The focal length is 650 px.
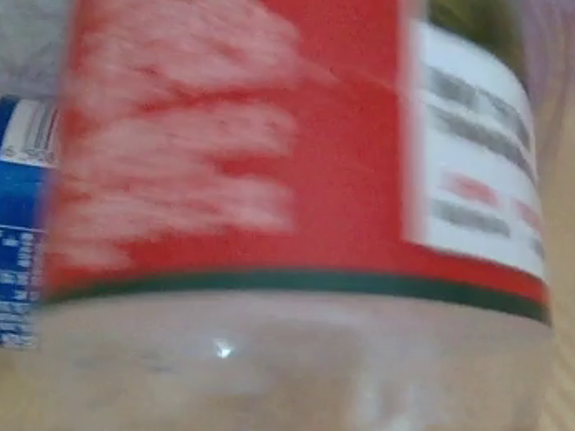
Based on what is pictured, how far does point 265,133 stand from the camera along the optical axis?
0.07 metres

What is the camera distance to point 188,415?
0.07m

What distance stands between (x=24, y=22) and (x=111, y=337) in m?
0.12

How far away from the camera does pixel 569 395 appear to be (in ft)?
0.75

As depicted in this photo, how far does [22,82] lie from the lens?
6.63 inches

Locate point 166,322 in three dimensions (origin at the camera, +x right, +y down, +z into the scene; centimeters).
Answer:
(-1.3, 1.1, 6.7)

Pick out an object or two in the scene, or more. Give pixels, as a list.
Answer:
- red label (304,171)

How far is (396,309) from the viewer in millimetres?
67

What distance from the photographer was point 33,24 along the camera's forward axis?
0.540 ft

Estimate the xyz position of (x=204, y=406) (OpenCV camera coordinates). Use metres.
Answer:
(-0.009, 0.021, 0.072)

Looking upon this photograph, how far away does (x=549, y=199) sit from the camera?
0.658 feet

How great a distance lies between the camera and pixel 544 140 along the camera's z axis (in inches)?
7.62
